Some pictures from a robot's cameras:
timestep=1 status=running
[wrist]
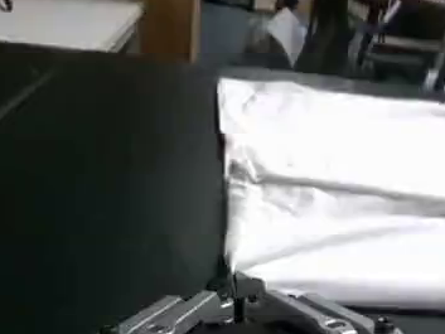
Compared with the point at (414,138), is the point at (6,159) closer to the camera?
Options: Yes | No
Yes
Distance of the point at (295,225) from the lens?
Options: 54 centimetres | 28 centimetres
28 centimetres
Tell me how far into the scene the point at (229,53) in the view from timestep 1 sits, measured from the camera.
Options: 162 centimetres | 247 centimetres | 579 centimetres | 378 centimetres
378 centimetres
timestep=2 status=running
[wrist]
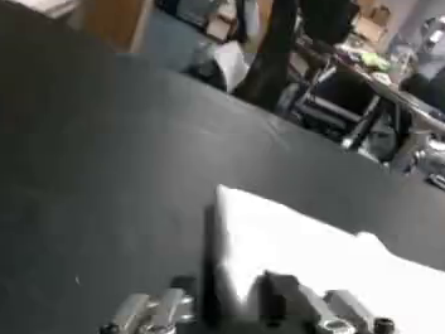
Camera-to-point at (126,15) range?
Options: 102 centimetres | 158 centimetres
102 centimetres
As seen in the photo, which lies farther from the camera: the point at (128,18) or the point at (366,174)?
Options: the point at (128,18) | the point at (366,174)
the point at (128,18)
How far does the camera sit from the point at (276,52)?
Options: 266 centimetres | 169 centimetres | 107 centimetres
169 centimetres
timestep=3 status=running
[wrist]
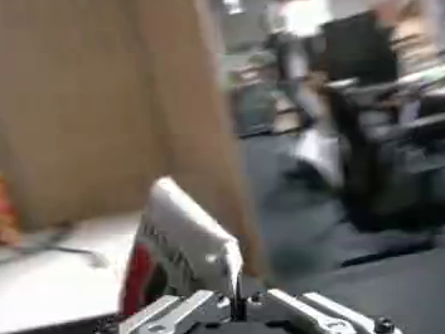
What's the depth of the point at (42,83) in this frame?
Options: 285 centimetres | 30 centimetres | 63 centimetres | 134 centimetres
134 centimetres
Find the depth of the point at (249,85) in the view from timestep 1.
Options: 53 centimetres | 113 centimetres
53 centimetres
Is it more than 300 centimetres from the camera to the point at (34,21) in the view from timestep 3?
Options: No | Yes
No
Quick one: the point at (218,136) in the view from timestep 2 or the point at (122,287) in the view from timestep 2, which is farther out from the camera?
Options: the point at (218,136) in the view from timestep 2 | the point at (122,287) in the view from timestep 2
the point at (218,136) in the view from timestep 2
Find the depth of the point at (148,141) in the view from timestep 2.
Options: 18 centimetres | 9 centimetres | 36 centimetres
36 centimetres
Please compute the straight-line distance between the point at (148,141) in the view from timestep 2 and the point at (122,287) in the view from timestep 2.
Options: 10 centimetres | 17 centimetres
17 centimetres
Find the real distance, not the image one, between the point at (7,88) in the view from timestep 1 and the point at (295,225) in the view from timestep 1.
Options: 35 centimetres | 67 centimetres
35 centimetres
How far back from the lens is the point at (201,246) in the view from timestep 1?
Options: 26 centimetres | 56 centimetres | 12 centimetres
26 centimetres
